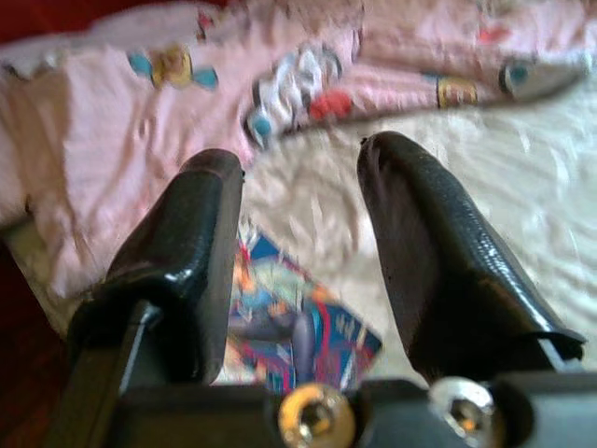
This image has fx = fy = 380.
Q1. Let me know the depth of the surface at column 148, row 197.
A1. 45.9 centimeters.

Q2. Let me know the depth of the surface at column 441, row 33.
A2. 71.1 centimeters.

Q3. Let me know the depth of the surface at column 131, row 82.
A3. 51.3 centimeters.

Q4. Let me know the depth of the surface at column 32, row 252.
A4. 47.4 centimeters.

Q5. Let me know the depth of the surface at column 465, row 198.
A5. 6.8 centimeters.

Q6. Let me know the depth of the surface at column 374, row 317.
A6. 39.9 centimeters.

